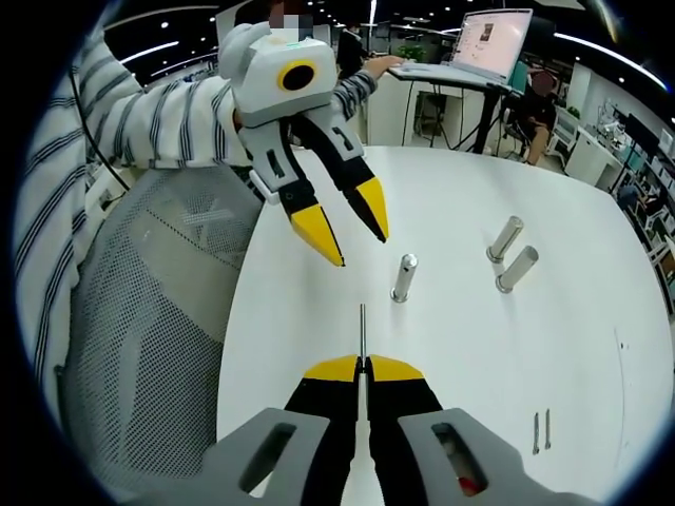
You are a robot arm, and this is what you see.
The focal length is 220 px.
1. From this vantage point, how far off is the surface at (446,257)?
(A) 6 in (B) 10 in
(B)
2. Check which of the surface at (257,366) and the surface at (262,119) is farther from the camera.
(A) the surface at (257,366) (B) the surface at (262,119)
(A)
3. What distance separates the surface at (225,118) from the camera?
(A) 13 in (B) 6 in
(B)
